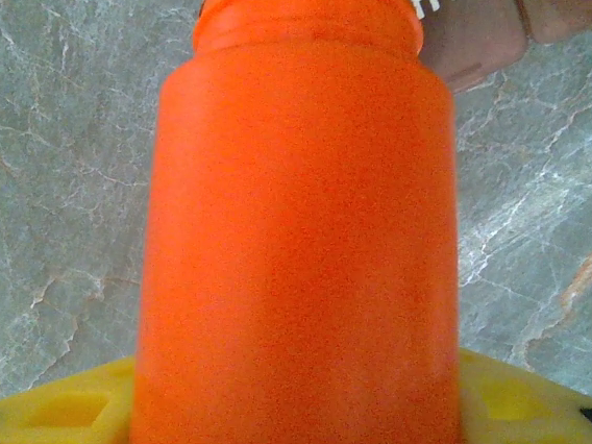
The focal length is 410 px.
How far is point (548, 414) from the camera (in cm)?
6.0
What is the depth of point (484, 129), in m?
0.114
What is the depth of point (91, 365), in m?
0.188
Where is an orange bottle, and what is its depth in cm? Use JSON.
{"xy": [293, 241], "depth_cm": 5.5}
